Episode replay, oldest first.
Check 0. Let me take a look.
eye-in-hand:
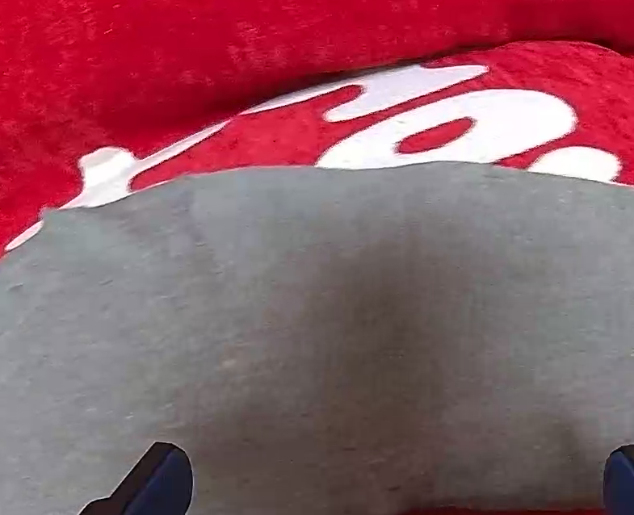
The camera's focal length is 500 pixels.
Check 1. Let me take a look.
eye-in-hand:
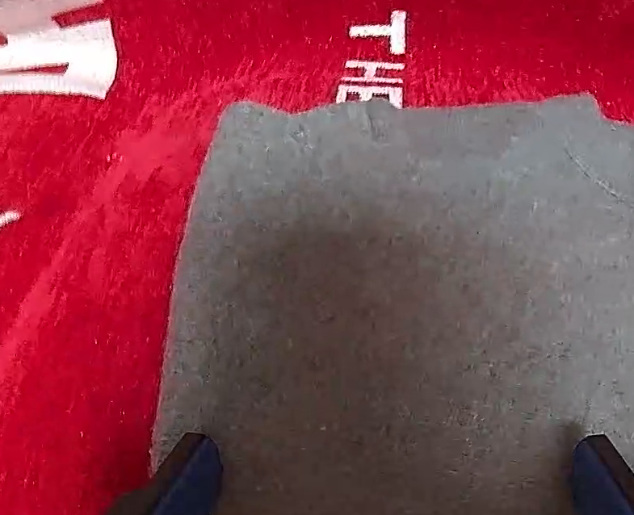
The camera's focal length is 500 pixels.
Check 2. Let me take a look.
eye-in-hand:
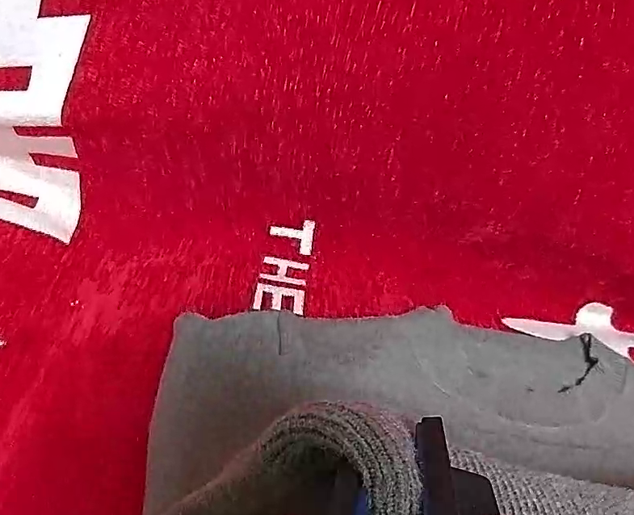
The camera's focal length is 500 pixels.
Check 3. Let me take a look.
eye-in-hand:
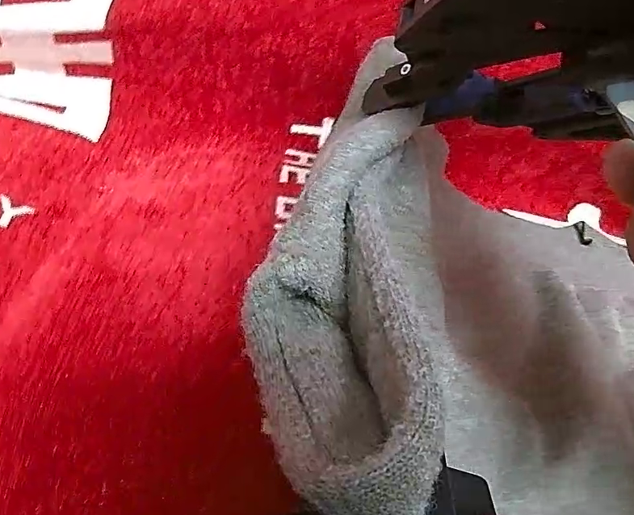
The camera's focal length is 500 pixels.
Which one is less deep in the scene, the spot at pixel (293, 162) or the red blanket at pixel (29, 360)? the red blanket at pixel (29, 360)
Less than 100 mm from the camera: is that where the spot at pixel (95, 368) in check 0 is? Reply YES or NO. NO
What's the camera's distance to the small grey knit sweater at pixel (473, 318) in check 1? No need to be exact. roughly 140 mm
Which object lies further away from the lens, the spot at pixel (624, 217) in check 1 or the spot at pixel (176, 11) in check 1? the spot at pixel (176, 11) in check 1
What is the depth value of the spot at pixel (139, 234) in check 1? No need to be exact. roughly 200 mm
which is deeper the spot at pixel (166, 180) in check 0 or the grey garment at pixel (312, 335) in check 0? the spot at pixel (166, 180) in check 0
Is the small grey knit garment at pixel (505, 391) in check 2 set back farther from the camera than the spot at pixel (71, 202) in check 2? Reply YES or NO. NO
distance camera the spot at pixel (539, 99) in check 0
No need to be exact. roughly 252 mm
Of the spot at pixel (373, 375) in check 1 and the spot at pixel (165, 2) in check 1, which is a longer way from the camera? the spot at pixel (165, 2) in check 1
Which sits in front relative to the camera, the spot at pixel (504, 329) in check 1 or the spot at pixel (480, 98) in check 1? the spot at pixel (504, 329) in check 1
